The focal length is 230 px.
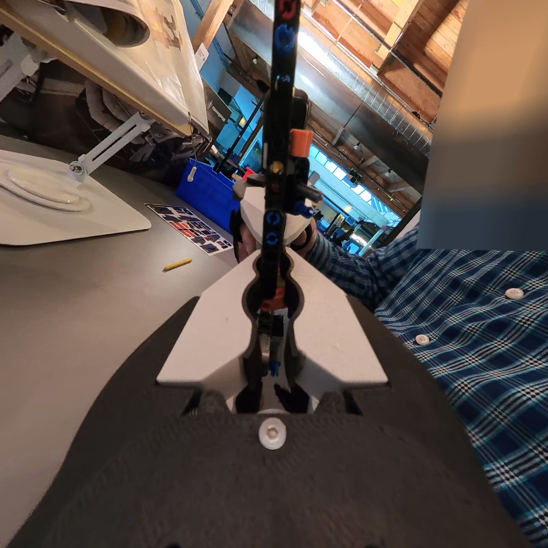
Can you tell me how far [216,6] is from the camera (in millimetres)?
3453

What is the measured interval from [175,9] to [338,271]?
0.461 metres

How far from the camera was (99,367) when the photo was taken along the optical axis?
16.5 cm

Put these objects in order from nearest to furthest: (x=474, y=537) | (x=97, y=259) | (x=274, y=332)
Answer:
(x=474, y=537) → (x=274, y=332) → (x=97, y=259)

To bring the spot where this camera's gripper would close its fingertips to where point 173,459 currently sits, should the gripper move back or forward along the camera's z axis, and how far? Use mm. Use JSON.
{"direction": "back", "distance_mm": 106}

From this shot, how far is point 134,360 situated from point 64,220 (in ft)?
0.935

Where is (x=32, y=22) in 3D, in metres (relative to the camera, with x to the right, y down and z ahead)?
(-0.155, -0.162, 0.148)

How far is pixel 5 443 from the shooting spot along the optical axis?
11.2cm

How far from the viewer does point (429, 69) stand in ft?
10.702

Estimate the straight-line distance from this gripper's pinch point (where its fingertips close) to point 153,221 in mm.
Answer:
340

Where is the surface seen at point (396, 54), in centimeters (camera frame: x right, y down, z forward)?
(145.9, -261.7, 274.3)

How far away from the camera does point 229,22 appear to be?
3.809m

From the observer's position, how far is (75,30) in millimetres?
161

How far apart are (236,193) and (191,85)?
0.290m

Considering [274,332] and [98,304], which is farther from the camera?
[98,304]

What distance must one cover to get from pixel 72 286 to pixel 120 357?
0.083m

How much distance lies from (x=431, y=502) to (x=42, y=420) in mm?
180

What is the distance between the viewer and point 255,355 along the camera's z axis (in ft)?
0.253

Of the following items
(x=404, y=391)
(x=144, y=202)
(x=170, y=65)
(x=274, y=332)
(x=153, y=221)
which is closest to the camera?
(x=404, y=391)

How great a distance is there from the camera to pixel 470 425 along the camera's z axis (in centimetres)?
16.1

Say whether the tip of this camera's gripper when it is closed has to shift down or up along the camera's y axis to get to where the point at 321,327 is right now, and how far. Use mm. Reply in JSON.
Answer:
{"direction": "down", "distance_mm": 34}

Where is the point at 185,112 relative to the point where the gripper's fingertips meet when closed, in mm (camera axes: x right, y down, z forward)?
(-120, -204, 162)

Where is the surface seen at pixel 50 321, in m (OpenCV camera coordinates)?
(-0.164, 0.035, 0.169)

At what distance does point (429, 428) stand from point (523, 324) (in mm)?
201

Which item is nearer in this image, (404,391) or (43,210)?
(404,391)

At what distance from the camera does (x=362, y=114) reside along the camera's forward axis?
3.823 meters

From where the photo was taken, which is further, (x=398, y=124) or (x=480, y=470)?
(x=398, y=124)
